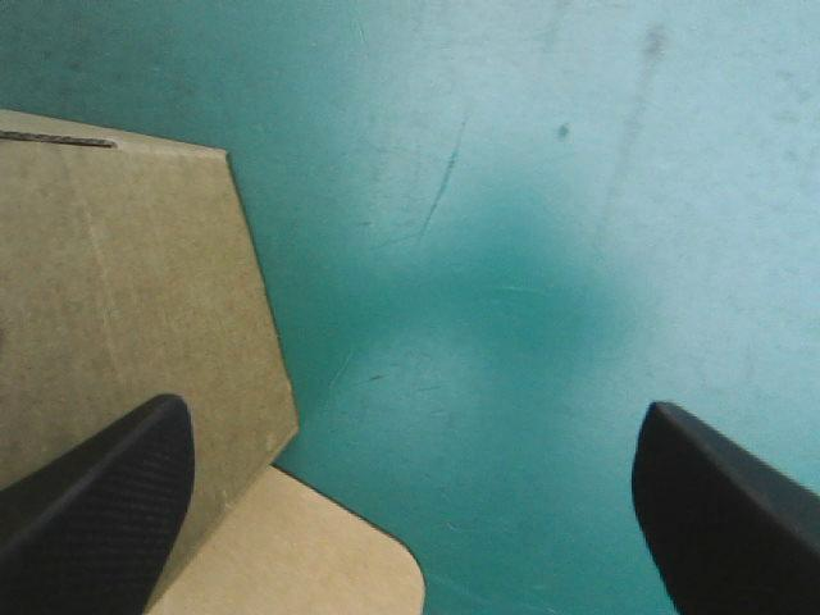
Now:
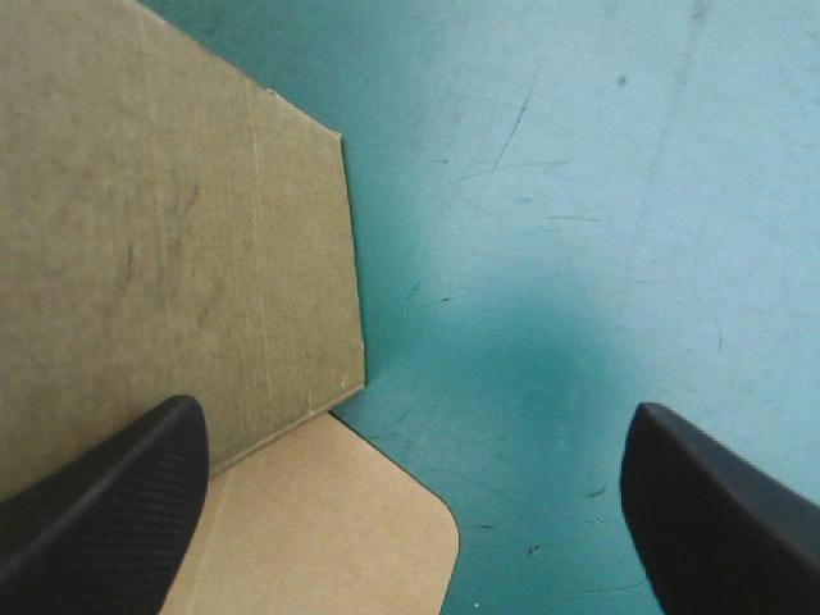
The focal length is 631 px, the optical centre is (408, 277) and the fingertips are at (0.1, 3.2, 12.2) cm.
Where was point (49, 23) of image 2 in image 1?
out of view
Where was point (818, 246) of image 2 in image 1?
[786, 322]
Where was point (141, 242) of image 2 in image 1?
out of view
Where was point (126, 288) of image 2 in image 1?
out of view
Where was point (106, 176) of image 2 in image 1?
out of view
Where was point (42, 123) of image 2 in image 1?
out of view
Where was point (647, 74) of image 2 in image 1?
[593, 123]
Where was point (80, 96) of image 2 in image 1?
out of view
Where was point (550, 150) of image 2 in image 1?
[484, 211]
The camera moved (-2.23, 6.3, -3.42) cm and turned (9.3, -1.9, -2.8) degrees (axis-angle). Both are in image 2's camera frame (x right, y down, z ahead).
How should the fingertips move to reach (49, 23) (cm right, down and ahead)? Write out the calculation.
Match in image 1: out of view, so can't triangulate
Depth ≈ 10.5 cm
Right of the camera = (x − centre x) × depth ÷ focal length = (49 − 408) × 10.5 ÷ 631 = -6.0 cm
Down from the camera = (y − centre y) × depth ÷ focal length = (23 − 277) × 10.5 ÷ 631 = -4.2 cm
Offset = (right, down, depth) − fingertips = (-6.0, -4.2, 10.5) − (0.1, 3.2, 12.2) = (-6.1, -7.4, -1.7) cm
Between the fingers? no
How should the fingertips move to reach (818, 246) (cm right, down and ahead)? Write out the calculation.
Match in image 1: (786, 322)
Lens distortion: small
With the camera's turn undone = (786, 322) rotated by (-9.3, 1.9, 2.8) degrees = (821, 449)
Parallax in y = 449 − 246 = 203 px
Pixels from centre = 449 − 277 = 172 px
Depth = (focal length × move down − pixels from centre × move ahead) ÷ parallax = (631 × 6.3 − 172 × (-3.42)) ÷ 203 = (3975.3 − (-588.24)) ÷ 203 = 4563.54 ÷ 203 = 22.5 cm
Right of the camera ≈ 14.4 cm
Down from the camera ≈ -1.1 cm
Offset = (right, down, depth) − fingertips = (14.4, -1.1, 22.5) − (0.1, 3.2, 12.2) = (14.3, -4.3, 10.3) cm
Between the fingers? no
